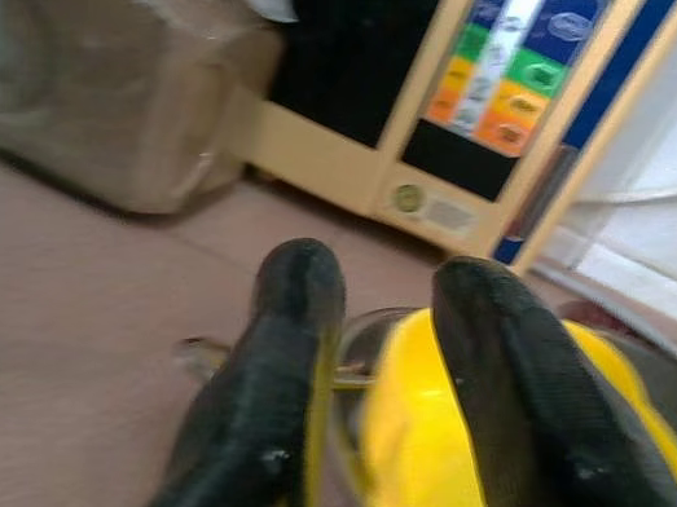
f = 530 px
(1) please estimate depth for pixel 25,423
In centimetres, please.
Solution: About 16.1 centimetres from the camera.
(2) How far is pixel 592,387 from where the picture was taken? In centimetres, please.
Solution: Estimated at 6.1 centimetres.
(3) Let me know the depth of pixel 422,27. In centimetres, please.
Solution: Estimated at 29.8 centimetres.
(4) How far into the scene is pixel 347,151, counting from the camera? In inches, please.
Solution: About 13.1 inches.
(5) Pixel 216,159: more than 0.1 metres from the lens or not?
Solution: Yes
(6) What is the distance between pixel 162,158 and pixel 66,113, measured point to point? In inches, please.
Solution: I get 1.9 inches.
